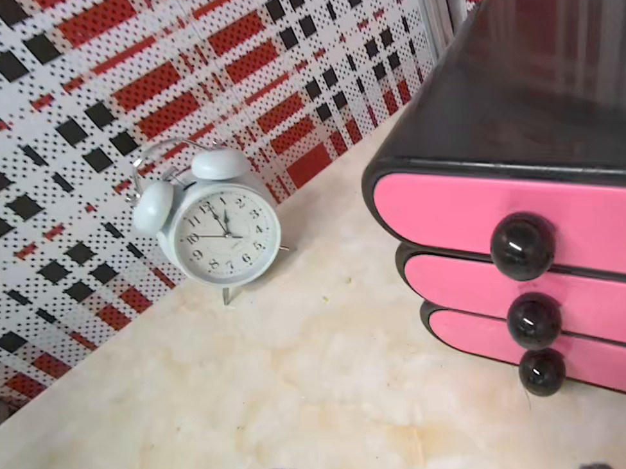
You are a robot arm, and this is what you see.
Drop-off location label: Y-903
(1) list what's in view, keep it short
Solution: A twin-bell alarm clock, a drawer unit with round knobs, a marbled surface and a patterned backdrop.
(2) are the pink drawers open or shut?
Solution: they look shut
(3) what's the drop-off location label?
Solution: The drop-off location label is Y-903.
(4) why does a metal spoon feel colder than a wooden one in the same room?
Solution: Metal conducts heat away from your hand faster than wood does.
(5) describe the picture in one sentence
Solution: A white twin-bell alarm clock stands on a cream marbled surface next to a black and pink drawer unit, with a red, black and white patterned backdrop behind.
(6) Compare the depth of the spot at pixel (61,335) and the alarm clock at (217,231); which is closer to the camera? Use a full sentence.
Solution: Of the two, the spot at pixel (61,335) and the alarm clock at (217,231), the one nearest the camera is the alarm clock at (217,231).
